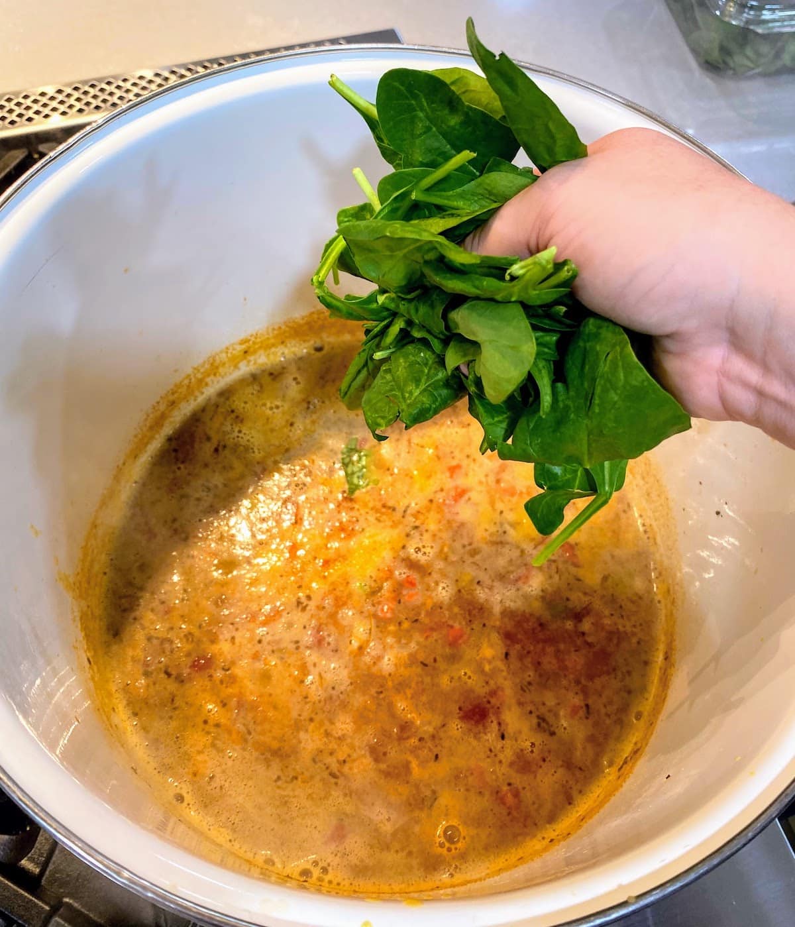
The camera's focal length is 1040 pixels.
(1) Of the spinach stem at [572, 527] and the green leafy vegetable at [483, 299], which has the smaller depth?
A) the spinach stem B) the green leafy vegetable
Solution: B) the green leafy vegetable
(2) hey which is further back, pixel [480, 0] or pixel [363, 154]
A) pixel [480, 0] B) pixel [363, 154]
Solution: A) pixel [480, 0]
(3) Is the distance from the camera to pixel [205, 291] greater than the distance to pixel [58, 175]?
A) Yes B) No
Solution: A) Yes
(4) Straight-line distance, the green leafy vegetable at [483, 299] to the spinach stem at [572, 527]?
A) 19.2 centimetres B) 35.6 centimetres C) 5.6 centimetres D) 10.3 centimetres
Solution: D) 10.3 centimetres
